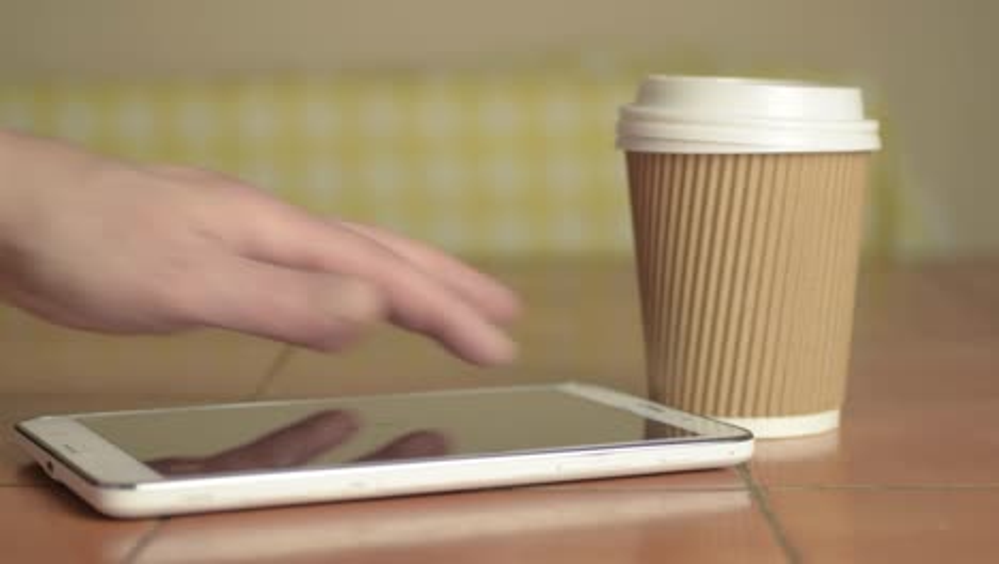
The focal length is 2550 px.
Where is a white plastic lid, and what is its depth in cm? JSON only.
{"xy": [743, 118], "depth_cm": 85.3}
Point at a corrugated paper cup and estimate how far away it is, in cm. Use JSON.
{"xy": [750, 244], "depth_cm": 87.4}
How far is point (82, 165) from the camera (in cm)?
76.2
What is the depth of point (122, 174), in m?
0.77
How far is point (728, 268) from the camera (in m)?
0.88
